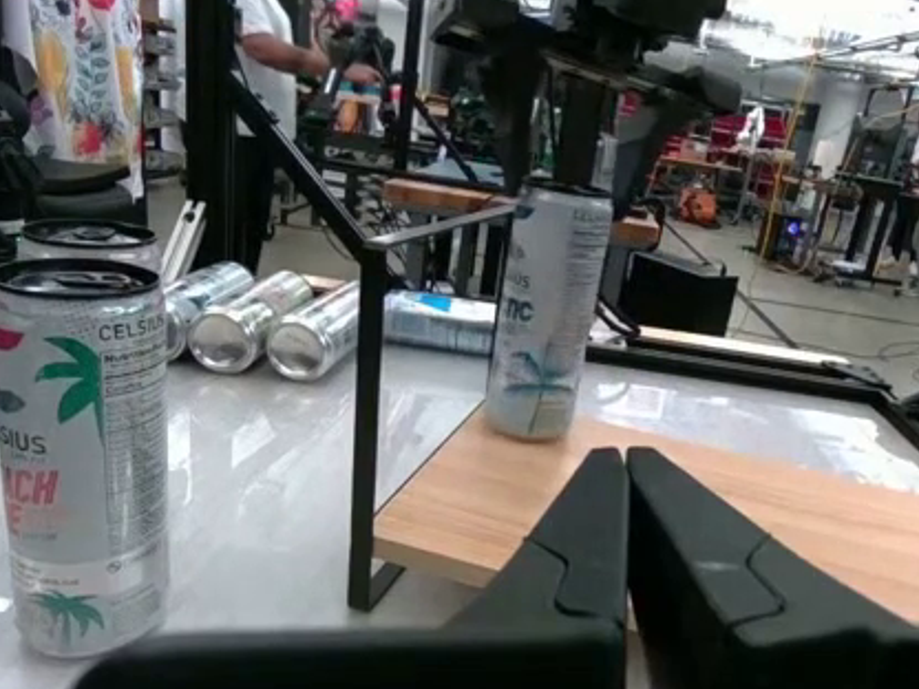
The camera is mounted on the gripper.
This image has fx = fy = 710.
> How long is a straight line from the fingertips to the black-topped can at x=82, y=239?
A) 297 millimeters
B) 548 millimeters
A) 297 millimeters
